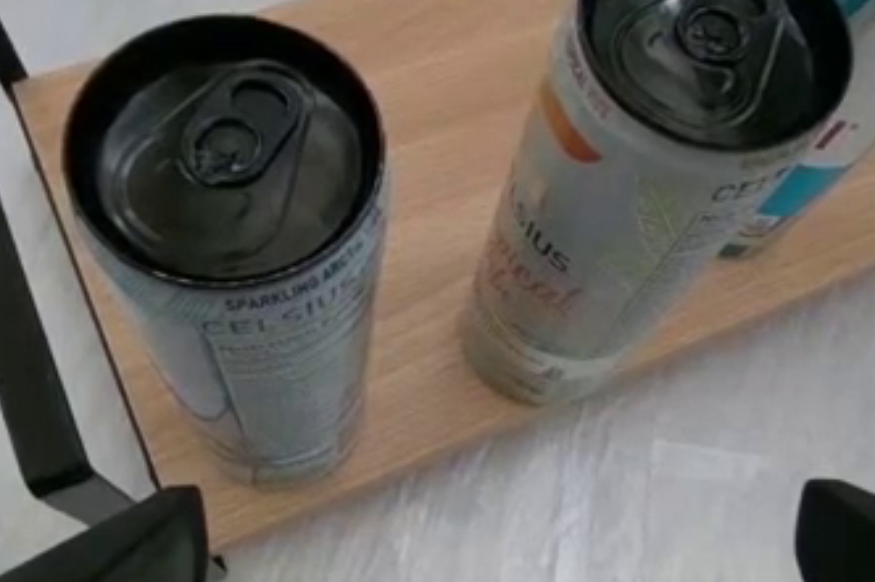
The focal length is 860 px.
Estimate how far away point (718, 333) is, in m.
0.317
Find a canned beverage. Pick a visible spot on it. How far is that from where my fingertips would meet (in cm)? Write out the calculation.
Where the fingertips would meet: at (506, 543), depth ~ 10.9 cm
Canned beverage: at (702, 43), depth ~ 16.3 cm
Ahead = object depth - fingertip depth = 16.3 - 10.9 = 5.4 cm
Right of the fingertips ~ 4.3 cm
Down from the fingertips ~ -8.7 cm
Total distance = sqrt(ahead**2 + right**2 + down**2) = sqrt(5.4**2 + 4.3**2 + (-8.7)**2) = 11.1 cm
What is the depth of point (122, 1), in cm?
39.6
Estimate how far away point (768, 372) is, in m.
0.363
